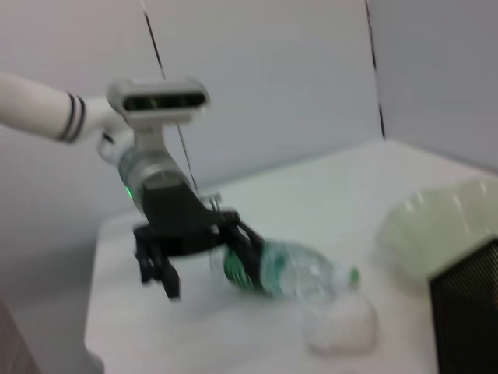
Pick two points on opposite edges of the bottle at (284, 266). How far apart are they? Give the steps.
Physical size ≈ 5.8 cm
Opposite edges: (282, 295), (287, 242)
Size in the image = √((287 - 282)² + (295 - 242)²) = 53 px
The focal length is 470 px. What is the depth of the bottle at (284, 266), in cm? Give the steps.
Depth = focal length × physical size / size in the image = 470 × 5.8 / 53 = 51.4 cm
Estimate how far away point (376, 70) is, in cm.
92.9
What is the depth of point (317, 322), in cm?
42.7
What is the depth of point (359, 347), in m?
0.428
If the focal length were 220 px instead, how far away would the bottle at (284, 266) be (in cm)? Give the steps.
Depth = focal length × physical size / size in the image = 220 × 5.8 / 53 = 24.1 cm
